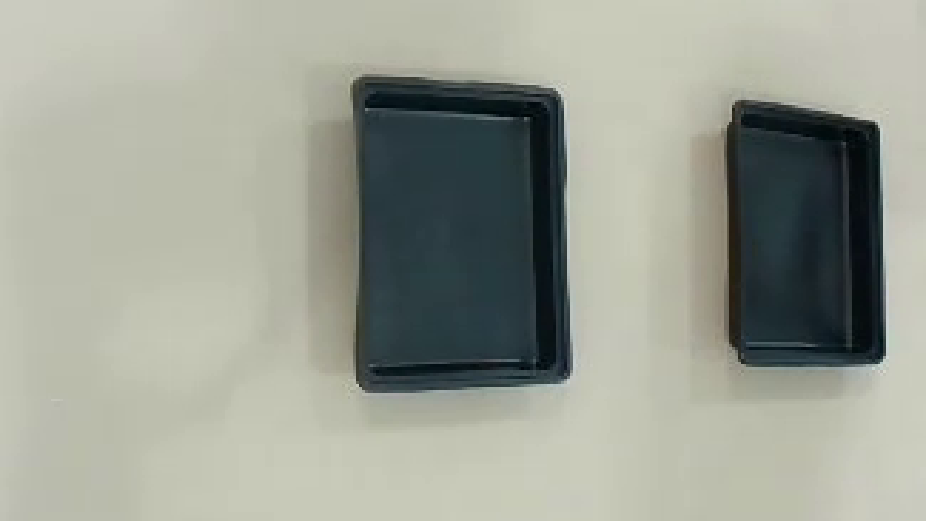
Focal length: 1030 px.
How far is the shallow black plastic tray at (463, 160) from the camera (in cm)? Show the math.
Real size ≈ 12.9 cm
Opposite edges: (361, 234), (564, 232)
Size in pixels = sqrt((564 - 361)^2 + (234 - 232)^2) = 203 px
Depth = focal length * real size / size in pixels = 1030 * 12.9 / 203 = 65.5 cm
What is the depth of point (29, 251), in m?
0.546
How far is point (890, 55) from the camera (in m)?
0.799
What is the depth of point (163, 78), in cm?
57.5
